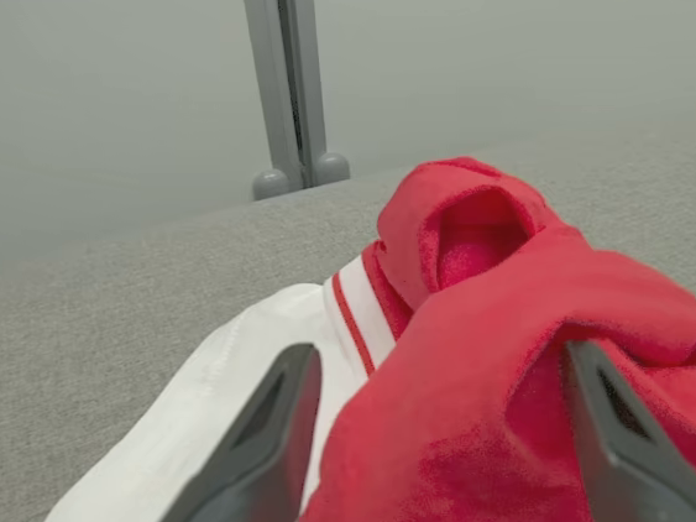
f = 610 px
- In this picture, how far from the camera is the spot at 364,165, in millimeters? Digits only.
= 746
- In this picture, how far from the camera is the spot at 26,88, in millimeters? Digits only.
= 570
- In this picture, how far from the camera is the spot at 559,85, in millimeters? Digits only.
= 781
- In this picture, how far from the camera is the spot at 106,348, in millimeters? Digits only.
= 284
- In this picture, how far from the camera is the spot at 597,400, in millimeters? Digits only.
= 82
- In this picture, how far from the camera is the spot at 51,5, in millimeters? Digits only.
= 545
